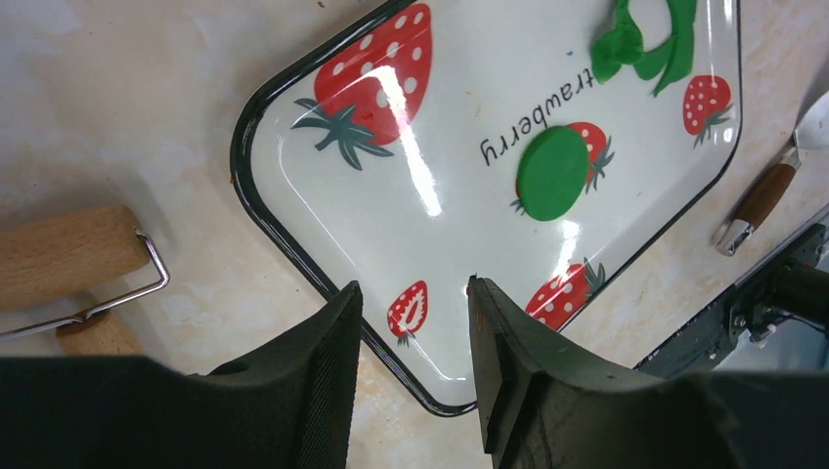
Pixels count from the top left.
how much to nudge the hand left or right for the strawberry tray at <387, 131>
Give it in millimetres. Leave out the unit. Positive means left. 18
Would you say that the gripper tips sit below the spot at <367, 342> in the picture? no
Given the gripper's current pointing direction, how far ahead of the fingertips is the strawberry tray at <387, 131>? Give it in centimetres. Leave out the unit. 10.5
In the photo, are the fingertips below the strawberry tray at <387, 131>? yes
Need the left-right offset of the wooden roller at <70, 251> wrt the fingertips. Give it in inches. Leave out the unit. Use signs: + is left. 5.1
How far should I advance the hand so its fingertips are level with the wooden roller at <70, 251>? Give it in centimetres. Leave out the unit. 1.2
